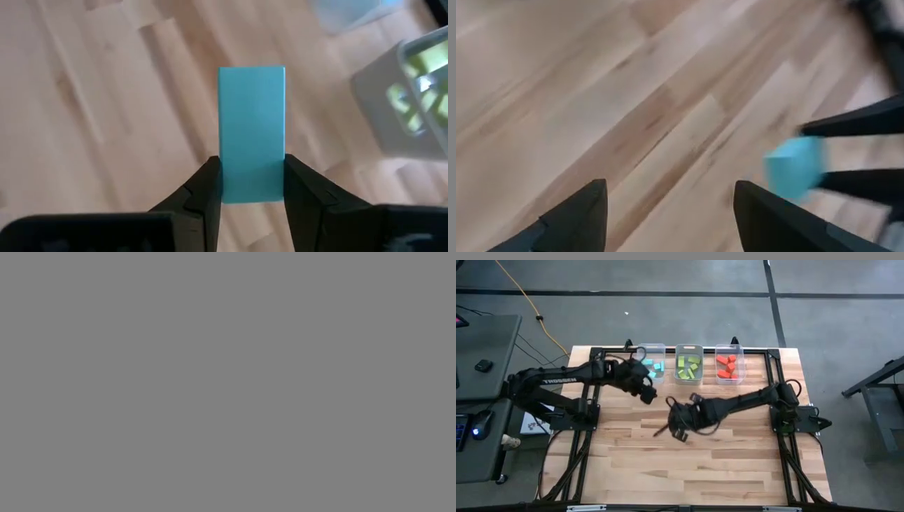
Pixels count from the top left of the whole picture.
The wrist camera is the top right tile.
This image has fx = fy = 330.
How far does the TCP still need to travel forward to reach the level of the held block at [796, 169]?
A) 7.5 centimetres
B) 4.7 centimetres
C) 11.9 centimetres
A) 7.5 centimetres
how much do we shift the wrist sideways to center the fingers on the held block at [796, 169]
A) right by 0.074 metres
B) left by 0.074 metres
A) right by 0.074 metres
